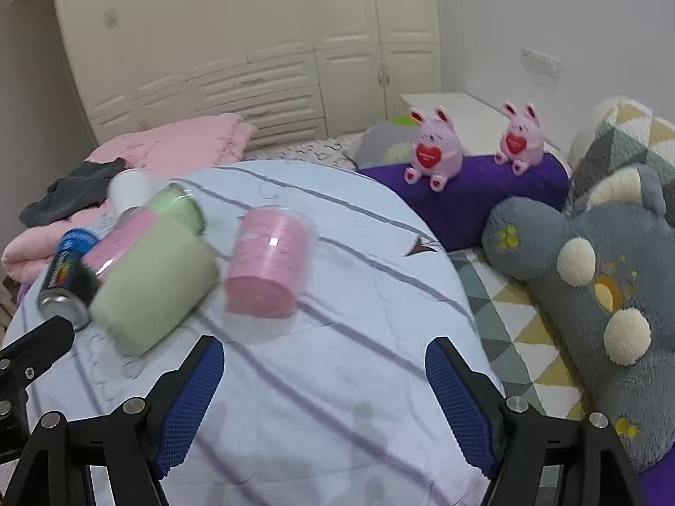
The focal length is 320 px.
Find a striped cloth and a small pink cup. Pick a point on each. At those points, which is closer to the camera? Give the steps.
Striped cloth: pixel (324, 459), depth ≈ 15.9 cm
Small pink cup: pixel (275, 239), depth ≈ 23.3 cm
Compare the depths: 15.9 < 23.3
Answer: striped cloth
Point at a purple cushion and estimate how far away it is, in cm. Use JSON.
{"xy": [457, 213], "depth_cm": 64.9}
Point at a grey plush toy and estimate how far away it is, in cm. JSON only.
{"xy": [583, 266], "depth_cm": 43.3}
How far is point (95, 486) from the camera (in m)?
0.141
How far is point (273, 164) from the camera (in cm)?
45.7
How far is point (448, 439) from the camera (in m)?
0.161
